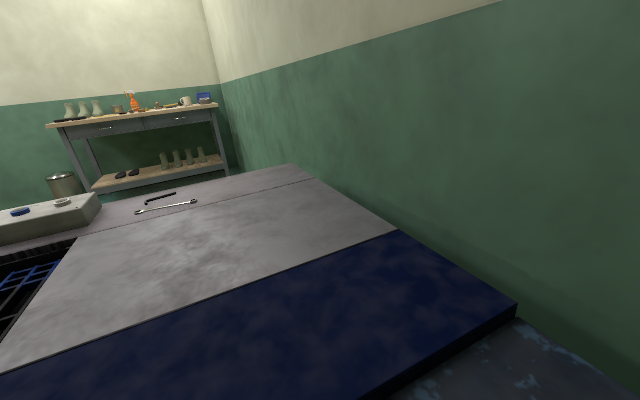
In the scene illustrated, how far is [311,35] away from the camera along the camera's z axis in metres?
0.99

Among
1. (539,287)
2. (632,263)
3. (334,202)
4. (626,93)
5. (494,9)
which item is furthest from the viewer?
(334,202)

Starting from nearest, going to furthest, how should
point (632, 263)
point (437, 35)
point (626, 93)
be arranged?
point (626, 93) < point (632, 263) < point (437, 35)

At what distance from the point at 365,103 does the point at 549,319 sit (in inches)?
25.19

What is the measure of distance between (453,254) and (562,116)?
1.151 ft

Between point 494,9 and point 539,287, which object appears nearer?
point 494,9

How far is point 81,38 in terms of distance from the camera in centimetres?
283.8

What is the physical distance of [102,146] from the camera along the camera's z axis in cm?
320.0

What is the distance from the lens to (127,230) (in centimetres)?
69.2

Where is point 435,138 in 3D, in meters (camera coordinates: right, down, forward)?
(0.251, -0.134, 0.596)

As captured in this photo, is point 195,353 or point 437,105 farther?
point 437,105

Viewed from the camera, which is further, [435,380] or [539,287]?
[539,287]

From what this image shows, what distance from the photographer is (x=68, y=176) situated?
2959 millimetres

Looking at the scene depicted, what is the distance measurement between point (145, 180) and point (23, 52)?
162.7cm

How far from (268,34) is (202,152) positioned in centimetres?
235.9

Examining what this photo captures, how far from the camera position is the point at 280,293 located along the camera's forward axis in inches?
16.86

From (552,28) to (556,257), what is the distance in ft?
1.10

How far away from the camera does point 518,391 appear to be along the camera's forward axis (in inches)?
11.29

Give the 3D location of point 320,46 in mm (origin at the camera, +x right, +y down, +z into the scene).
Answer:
(2, -533, 953)

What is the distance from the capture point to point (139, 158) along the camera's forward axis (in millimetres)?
3395

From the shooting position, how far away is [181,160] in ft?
11.81

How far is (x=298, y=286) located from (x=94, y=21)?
3.87 metres

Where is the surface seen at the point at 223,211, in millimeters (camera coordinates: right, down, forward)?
(-261, 31, 741)
